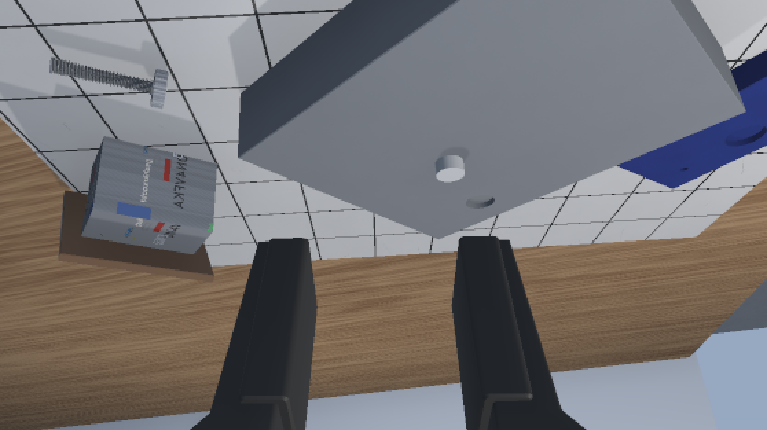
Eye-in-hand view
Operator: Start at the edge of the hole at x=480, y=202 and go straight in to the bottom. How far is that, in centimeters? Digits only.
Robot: 0.4
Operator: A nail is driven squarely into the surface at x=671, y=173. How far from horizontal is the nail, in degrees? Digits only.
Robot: 90
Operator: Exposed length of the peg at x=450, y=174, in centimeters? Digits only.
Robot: 0.8
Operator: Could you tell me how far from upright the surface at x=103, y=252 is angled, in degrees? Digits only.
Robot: 38
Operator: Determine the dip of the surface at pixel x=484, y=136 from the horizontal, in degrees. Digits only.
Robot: 0
